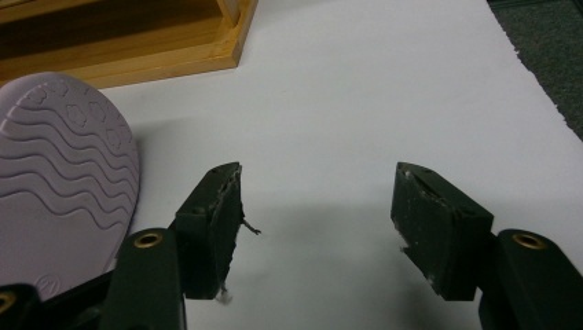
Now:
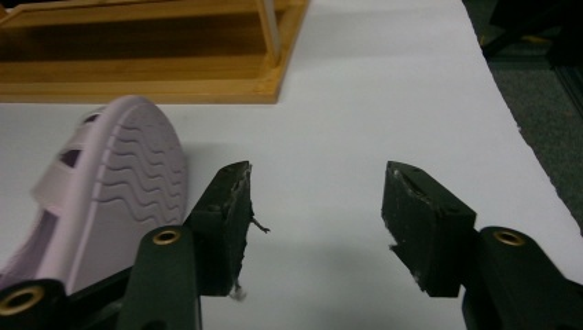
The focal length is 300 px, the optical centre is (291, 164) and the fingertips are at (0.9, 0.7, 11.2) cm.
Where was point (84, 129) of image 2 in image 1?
out of view
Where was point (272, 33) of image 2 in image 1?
out of view
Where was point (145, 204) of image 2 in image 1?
[67, 194]
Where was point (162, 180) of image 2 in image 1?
[96, 166]
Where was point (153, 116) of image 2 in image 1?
[77, 94]
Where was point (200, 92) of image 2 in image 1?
[153, 67]
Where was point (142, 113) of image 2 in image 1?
[57, 91]
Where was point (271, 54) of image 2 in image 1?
[227, 13]
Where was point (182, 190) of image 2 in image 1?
[130, 175]
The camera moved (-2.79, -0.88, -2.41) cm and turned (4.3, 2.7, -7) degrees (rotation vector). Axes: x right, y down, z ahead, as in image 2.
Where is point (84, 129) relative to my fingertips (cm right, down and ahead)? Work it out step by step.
Same point in image 1: out of view, so can't triangulate
Depth by eye ≈ 12.6 cm
Right of the camera = (x − centre x) × depth ÷ focal length = (84 − 291) × 12.6 ÷ 300 = -8.7 cm
Down from the camera = (y − centre y) × depth ÷ focal length = (129 − 164) × 12.6 ÷ 300 = -1.5 cm
Offset = (right, down, depth) − fingertips = (-8.7, -1.5, 12.6) − (0.9, 0.7, 11.2) = (-9.6, -2.2, 1.4) cm
If I closed now, would that point be between the fingertips? no
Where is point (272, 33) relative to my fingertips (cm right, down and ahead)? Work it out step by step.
Same point in image 1: out of view, so can't triangulate
Depth by eye ≈ 23.3 cm
Right of the camera = (x − centre x) × depth ÷ focal length = (272 − 291) × 23.3 ÷ 300 = -1.5 cm
Down from the camera = (y − centre y) × depth ÷ focal length = (33 − 164) × 23.3 ÷ 300 = -10.2 cm
Offset = (right, down, depth) − fingertips = (-1.5, -10.2, 23.3) − (0.9, 0.7, 11.2) = (-2.4, -10.9, 12.1) cm
If I closed now, would that point be between the fingertips? no
